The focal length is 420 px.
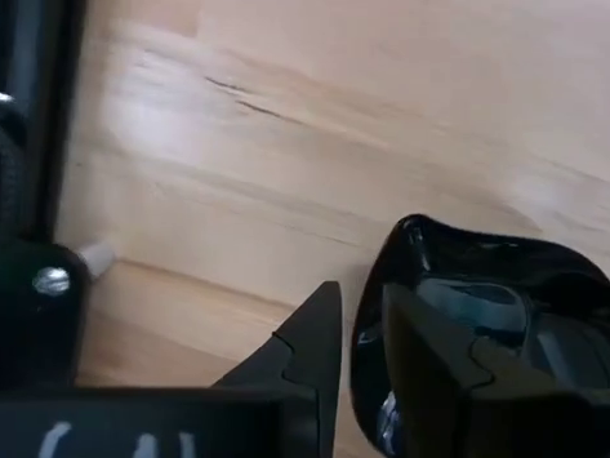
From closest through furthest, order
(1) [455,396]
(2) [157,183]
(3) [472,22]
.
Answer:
(1) [455,396]
(3) [472,22]
(2) [157,183]

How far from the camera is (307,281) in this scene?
0.149m

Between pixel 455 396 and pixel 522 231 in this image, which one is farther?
pixel 522 231

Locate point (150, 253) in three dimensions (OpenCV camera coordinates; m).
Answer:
(-0.054, 0.009, 0.150)

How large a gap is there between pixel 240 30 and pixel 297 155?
4.1 centimetres

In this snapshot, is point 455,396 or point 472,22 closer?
point 455,396

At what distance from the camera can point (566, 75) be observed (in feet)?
0.405

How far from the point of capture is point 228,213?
14.4cm

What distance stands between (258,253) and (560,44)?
11.6cm

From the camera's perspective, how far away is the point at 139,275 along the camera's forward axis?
0.502 ft

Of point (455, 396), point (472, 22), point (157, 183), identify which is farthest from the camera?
point (157, 183)

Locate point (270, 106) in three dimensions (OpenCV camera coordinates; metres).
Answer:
(-0.011, -0.039, 0.134)

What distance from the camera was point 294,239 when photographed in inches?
5.70

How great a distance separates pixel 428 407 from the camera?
0.071m

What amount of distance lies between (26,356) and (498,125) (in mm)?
163

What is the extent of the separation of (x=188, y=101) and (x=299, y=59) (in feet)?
0.123

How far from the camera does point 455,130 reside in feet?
0.429

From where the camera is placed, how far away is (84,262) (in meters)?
0.136

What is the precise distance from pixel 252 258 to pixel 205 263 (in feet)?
0.055

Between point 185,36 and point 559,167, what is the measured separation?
126 millimetres

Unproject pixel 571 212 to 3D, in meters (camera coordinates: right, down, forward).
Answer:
(0.090, -0.006, 0.135)

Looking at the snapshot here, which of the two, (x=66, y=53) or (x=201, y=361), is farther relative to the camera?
(x=201, y=361)

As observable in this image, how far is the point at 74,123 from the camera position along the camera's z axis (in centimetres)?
14.0
